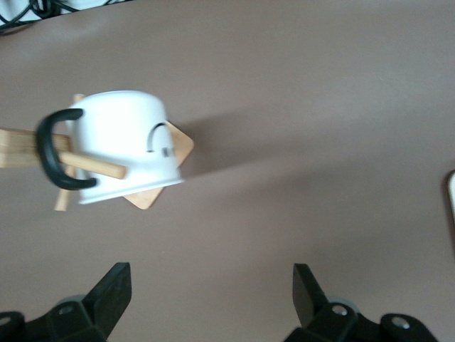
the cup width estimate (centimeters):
10.9
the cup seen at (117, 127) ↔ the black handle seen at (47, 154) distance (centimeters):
5.5
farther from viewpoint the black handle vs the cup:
cup
